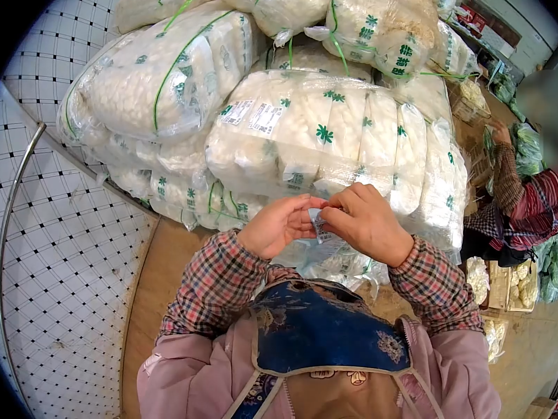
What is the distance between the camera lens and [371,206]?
0.761 feet

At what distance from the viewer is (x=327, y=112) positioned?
0.377 m

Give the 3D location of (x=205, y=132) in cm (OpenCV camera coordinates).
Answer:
(-16.6, -17.3, 44.1)

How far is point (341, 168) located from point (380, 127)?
0.128m

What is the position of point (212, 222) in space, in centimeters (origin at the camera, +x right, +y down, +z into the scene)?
(-28.7, 5.2, 89.0)

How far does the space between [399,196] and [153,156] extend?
0.520 meters

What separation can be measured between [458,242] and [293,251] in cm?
69.9

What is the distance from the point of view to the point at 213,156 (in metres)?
0.384

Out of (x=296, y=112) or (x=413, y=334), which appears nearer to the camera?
(x=413, y=334)

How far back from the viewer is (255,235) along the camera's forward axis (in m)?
0.248

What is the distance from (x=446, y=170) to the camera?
32.7cm

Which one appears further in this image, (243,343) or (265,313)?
(265,313)

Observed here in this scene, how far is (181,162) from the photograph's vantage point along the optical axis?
0.429 m

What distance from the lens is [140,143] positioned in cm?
41.6

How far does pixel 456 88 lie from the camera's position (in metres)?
1.447

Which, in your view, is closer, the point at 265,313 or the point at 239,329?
the point at 239,329

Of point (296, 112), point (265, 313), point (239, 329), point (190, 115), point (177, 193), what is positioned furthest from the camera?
point (177, 193)

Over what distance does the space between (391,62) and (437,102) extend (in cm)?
24.1

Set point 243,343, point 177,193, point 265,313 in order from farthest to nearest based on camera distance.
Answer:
point 177,193
point 265,313
point 243,343

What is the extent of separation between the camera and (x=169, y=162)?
1.397 ft

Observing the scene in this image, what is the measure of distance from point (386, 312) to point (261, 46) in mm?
1445

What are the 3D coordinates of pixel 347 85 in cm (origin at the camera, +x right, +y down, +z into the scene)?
(13.7, -26.3, 38.2)

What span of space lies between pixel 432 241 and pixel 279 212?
381 mm
